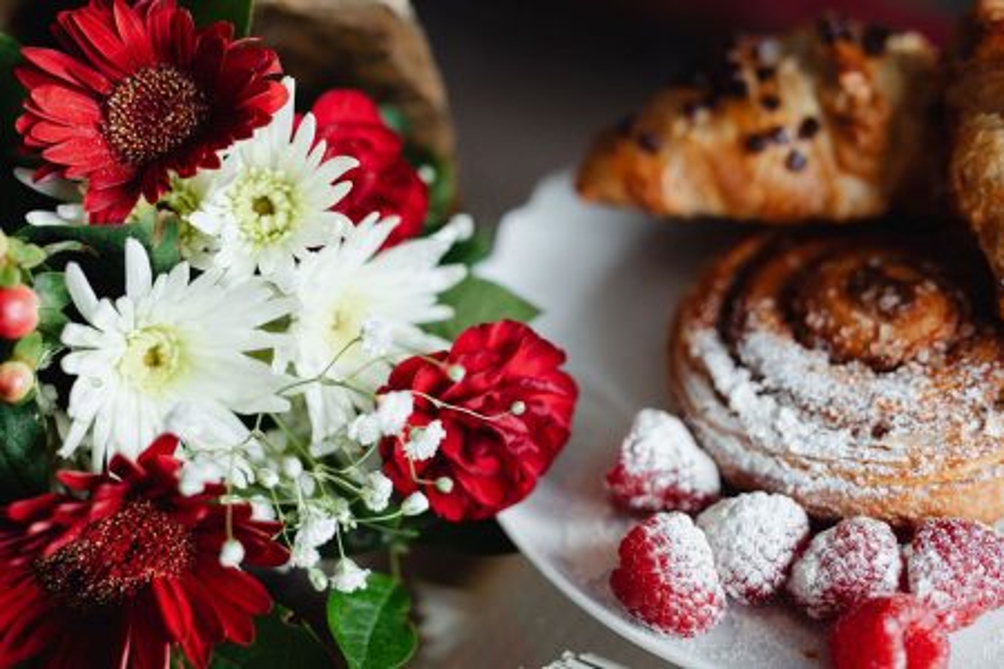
Estimate the raspberry @ 670,576's real width, not how big it looks in the image. Round it.
about 2 cm

Find the true width of the white chrysanthemum @ 166,353. Round it.
about 5 cm

